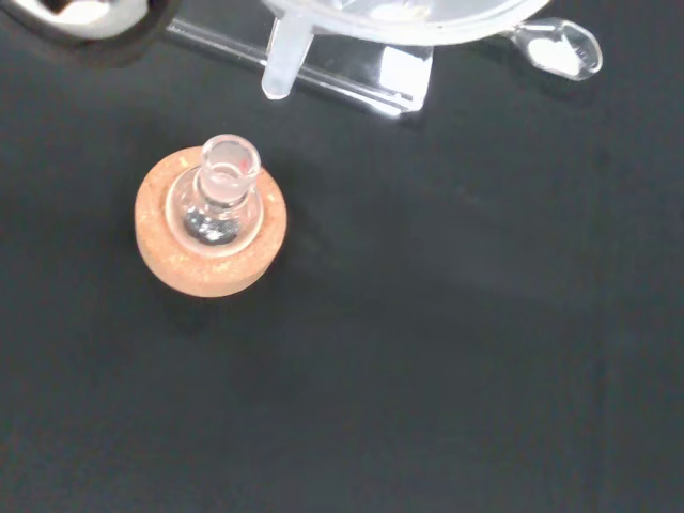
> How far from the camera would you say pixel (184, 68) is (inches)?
15.6 in.
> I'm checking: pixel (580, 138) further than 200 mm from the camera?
Yes.
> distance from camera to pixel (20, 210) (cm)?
34.5 cm.
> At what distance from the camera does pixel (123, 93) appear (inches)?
15.0 in.
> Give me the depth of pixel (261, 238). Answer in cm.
34.9 cm.
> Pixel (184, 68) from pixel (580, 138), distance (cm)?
27.8 cm.
